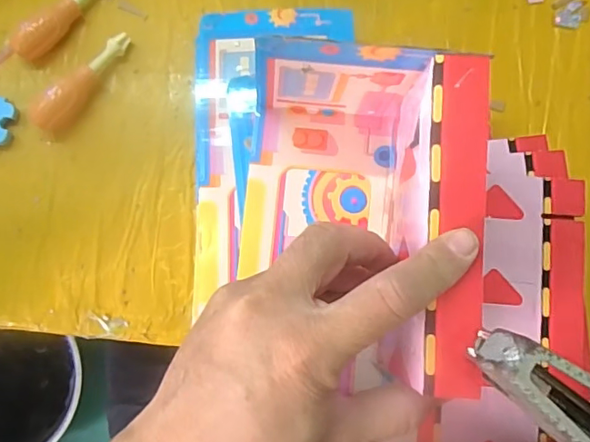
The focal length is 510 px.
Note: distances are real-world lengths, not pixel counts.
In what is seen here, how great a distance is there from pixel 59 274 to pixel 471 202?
11.52 inches

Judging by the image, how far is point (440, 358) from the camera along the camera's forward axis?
0.223m

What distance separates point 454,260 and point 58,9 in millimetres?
342

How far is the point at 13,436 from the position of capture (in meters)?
0.955

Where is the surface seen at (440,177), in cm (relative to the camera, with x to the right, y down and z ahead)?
(6.3, -1.9, 23.1)

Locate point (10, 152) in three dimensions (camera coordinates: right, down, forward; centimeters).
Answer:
(-22.1, -5.3, 37.6)

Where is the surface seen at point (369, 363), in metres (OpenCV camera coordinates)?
(0.044, 0.085, 0.307)

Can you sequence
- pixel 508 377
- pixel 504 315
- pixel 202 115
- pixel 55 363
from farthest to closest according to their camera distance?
pixel 55 363
pixel 202 115
pixel 504 315
pixel 508 377

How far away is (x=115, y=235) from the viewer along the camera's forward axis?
374mm

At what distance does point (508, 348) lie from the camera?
19.2 centimetres

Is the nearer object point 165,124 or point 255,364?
point 255,364

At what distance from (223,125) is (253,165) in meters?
0.054

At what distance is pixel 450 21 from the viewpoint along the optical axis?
1.287 feet

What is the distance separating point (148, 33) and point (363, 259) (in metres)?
0.270

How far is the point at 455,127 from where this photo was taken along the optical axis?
0.763 feet

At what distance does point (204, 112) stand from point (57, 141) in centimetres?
12.3

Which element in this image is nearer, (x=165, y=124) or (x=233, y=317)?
(x=233, y=317)

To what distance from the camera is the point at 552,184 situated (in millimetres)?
321

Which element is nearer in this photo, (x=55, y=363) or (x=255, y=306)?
(x=255, y=306)

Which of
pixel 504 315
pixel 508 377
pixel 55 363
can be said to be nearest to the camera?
pixel 508 377

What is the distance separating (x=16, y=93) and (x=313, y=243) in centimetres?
30.1

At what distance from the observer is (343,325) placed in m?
0.197

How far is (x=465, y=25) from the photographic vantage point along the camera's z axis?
1.282 feet
